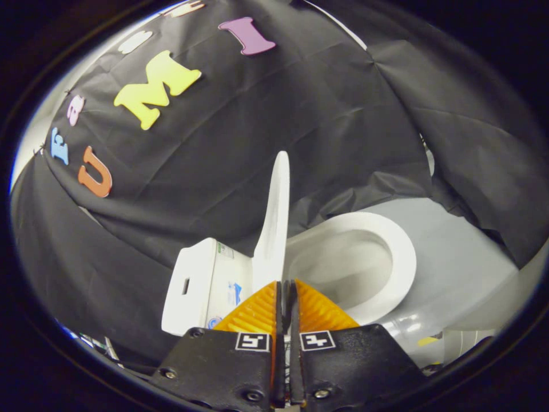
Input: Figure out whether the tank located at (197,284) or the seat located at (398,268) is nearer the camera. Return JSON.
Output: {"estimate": "seat"}
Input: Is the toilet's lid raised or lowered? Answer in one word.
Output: Raised
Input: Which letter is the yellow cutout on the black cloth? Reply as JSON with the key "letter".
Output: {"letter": "M"}
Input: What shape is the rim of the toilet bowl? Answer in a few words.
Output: A rounded oval ring
